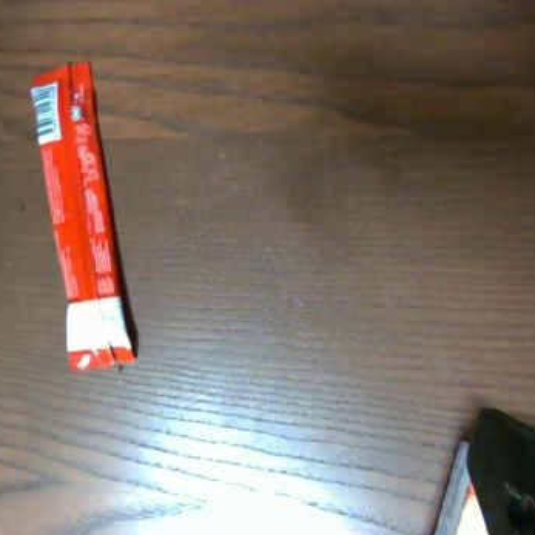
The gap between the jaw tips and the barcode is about twenty-three centimetres.
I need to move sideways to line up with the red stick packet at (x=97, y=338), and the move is six centimetres left.
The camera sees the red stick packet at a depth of twenty-five centimetres.
